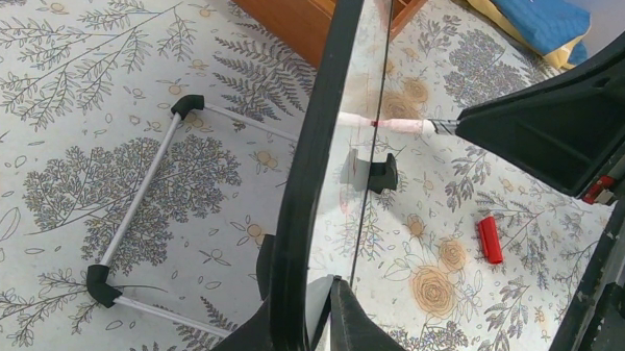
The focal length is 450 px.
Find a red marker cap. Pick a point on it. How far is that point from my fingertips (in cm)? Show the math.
Where the fingertips would meet: pixel (313, 288), depth ≈ 14.9 cm
Red marker cap: pixel (488, 231), depth ≈ 38.4 cm
Ahead = object depth − fingertip depth = 38.4 − 14.9 = 23.5 cm
Right of the fingertips ≈ 14.7 cm
Down from the fingertips ≈ -1.9 cm
Total distance = √(ahead² + right² + down²) = √(23.5² + 14.7² + (-1.9)²) = 27.8 cm
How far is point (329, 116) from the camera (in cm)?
8.5
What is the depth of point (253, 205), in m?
0.308
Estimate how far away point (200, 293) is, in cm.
26.8
